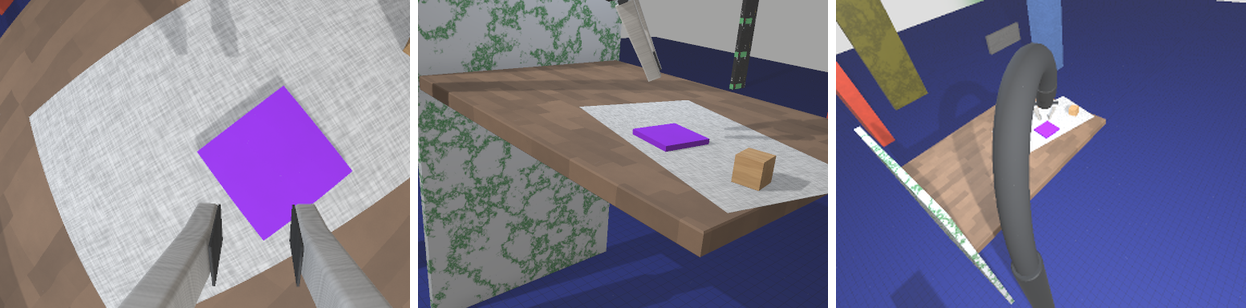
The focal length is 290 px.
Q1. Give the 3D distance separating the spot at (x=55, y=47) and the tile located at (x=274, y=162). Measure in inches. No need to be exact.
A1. 10 inches

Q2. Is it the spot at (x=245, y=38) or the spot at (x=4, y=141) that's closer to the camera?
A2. The spot at (x=245, y=38)

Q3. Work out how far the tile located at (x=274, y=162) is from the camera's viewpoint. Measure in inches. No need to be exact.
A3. 8 inches

